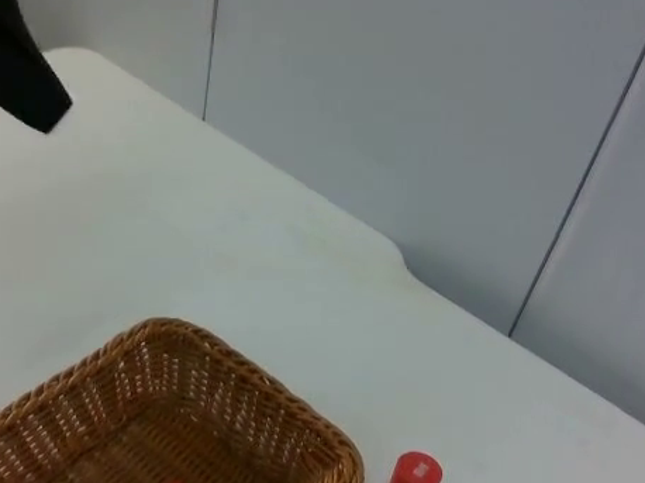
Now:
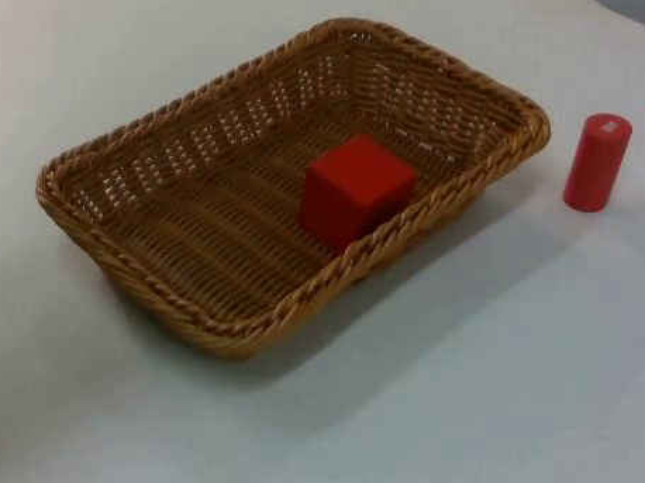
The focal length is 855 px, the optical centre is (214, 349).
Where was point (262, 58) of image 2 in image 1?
[74, 369]
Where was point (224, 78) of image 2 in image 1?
[32, 395]
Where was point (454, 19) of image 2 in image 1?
[276, 287]
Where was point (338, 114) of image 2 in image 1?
[157, 412]
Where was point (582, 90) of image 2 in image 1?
[396, 382]
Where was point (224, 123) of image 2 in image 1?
[31, 440]
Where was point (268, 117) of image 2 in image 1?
[80, 425]
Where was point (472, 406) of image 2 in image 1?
out of view
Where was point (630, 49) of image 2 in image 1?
[441, 332]
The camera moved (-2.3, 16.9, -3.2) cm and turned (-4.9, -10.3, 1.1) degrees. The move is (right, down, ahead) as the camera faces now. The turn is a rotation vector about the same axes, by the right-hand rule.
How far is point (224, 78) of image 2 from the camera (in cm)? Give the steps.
Same point in image 1: (32, 395)
Lens distortion: small
Without the rotation = (32, 395) rotated by (4.9, 10.3, -1.1) degrees = (189, 323)
Parallax in y = 323 - 78 = 245 px
Pixels from centre = 323 - 349 = -26 px
Depth = (focal length · move down - pixels from centre · move ahead) / parallax = (855 · 16.9 - (-26) · (-3.2)) / 245 = (14449.5 - 83.2) / 245 = 14366.3 / 245 = 58.6 cm
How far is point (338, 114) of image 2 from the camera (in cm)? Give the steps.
Same point in image 1: (157, 412)
Lens distortion: small
Without the rotation = (157, 412) rotated by (4.9, 10.3, -1.1) degrees = (312, 338)
Parallax in y = 338 - 114 = 224 px
Pixels from centre = 338 - 349 = -11 px
Depth = (focal length · move down - pixels from centre · move ahead) / parallax = (855 · 16.9 - (-11) · (-3.2)) / 224 = (14449.5 - 35.2) / 224 = 14414.3 / 224 = 64.3 cm
